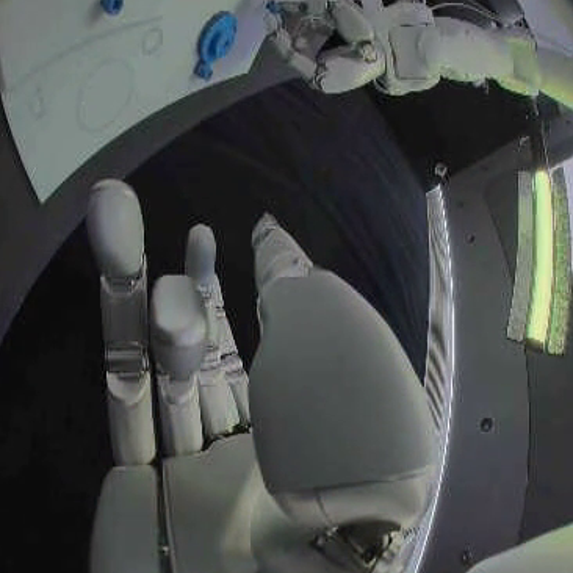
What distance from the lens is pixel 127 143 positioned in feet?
0.657

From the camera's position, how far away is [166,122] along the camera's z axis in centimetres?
25.1

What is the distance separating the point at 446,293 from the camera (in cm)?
183.7

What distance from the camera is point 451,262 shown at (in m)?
1.922

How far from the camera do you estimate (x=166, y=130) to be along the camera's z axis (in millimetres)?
263

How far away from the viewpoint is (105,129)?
0.149 m

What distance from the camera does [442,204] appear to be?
89.76 inches
